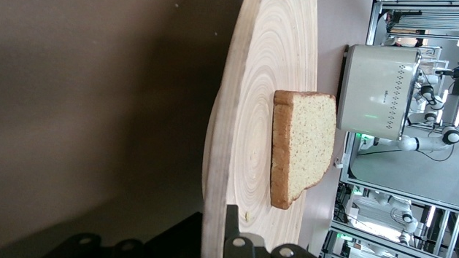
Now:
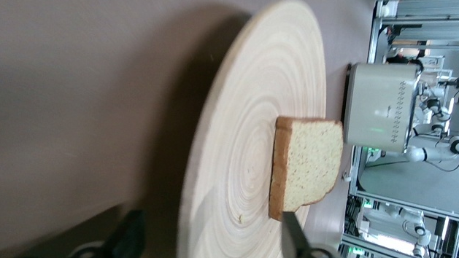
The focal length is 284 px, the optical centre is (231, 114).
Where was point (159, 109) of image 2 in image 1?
[97, 64]
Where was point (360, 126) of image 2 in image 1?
[355, 111]
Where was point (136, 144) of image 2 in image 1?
[61, 107]
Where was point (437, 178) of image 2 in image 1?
[427, 167]
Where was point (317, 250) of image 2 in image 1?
on the gripper
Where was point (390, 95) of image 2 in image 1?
[387, 80]
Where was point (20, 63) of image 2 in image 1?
out of view
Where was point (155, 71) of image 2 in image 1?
[88, 10]
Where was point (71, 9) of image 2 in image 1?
out of view
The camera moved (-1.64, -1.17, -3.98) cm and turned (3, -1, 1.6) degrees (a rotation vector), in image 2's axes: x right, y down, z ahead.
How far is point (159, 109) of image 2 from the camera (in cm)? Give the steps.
Match in image 1: (97, 64)
Lens distortion: small
Without the rotation = (97, 64) rotated by (-3, 1, -1.6) degrees = (103, 83)
Shift in x = 103 - 159 = -56 px
Pixels from centre = 103 - 231 = -128 px
Depth = (focal length * move right - pixels from centre * move ahead) / shift = (284 * (-1.64) - (-128) * (-3.98)) / (-56) = (-465.76 - 509.44) / (-56) = -975.2 / (-56) = 17.4 cm
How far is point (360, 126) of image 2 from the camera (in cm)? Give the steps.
Match in image 1: (355, 111)
Lens distortion: small
Without the rotation = (355, 111) rotated by (-3, 1, -1.6) degrees = (361, 122)
Shift in y = 122 - 126 = -4 px, too small to triangulate
Depth: about 81.3 cm
